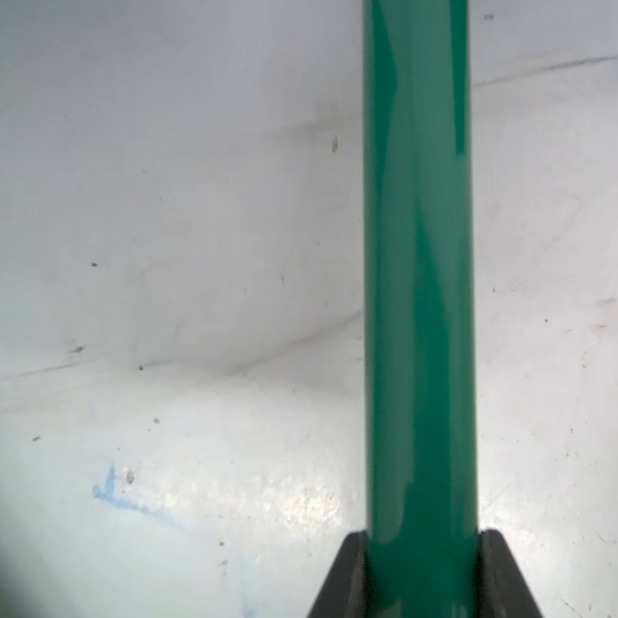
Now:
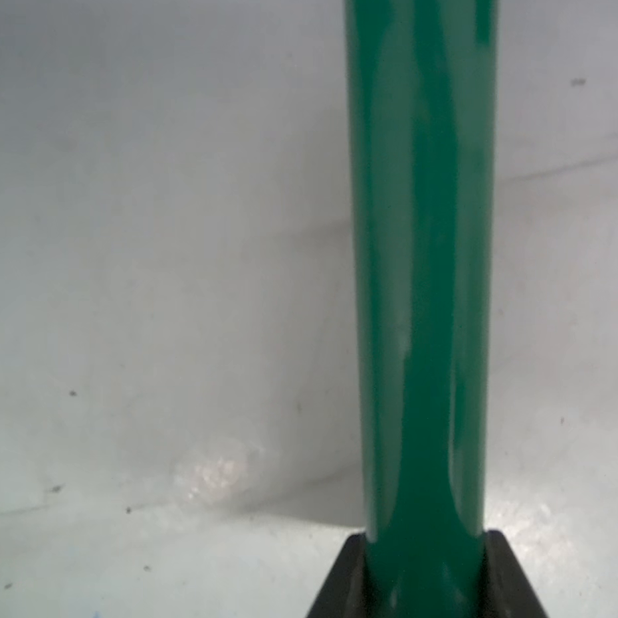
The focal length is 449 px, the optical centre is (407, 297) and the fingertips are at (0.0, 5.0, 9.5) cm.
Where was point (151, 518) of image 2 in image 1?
[159, 375]
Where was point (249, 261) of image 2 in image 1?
[240, 153]
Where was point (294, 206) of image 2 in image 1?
[277, 107]
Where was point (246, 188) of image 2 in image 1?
[238, 93]
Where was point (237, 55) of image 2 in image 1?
out of view
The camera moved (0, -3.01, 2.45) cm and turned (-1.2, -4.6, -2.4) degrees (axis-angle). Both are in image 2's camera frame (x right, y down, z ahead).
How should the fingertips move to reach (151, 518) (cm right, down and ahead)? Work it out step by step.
Match in image 1: (159, 375)
Lens distortion: small
Corrected for the turn = (159, 375) rotated by (1.2, 4.6, 2.4) degrees = (202, 353)
Disparity in y = 353 - 518 = -165 px
Pixels from centre = 353 - 297 = 56 px
Depth = (focal length · move down - pixels from centre · move ahead) / disparity = (449 · (-3.01) - 56 · 2.45) / (-165) = (-1351.49 - 137.2) / (-165) = -1488.69 / (-165) = 9.0 cm
Right of the camera ≈ -5.2 cm
Down from the camera ≈ 4.2 cm
Offset = (right, down, depth) - fingertips = (-5.2, 4.2, 9.0) - (0.0, 5.0, 9.5) = (-5.2, -0.8, -0.5) cm
If I closed now, would that point be between the fingertips? no
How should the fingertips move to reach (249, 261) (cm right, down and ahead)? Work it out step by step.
Match in image 1: (240, 153)
Lens distortion: small
Corrected for the turn = (240, 153) rotated by (1.2, 4.6, 2.4) degrees = (285, 140)
Disparity in y = 140 - 261 = -121 px
Pixels from centre = 140 - 297 = -157 px
Depth = (focal length · move down - pixels from centre · move ahead) / disparity = (449 · (-3.01) - (-157) · 2.45) / (-121) = (-1351.49 - (-384.65)) / (-121) = -966.84 / (-121) = 8.0 cm
Right of the camera = (x - centre x) · depth / focal length = (249 - 407) · 8.0 / 449 = -2.8 cm
Down from the camera = (y - centre y) · depth / focal length = (261 - 297) · 8.0 / 449 = -0.6 cm
Offset = (right, down, depth) - fingertips = (-2.8, -0.6, 8.0) - (0.0, 5.0, 9.5) = (-2.8, -5.6, -1.5) cm
If I closed now, would that point be between the fingertips? no
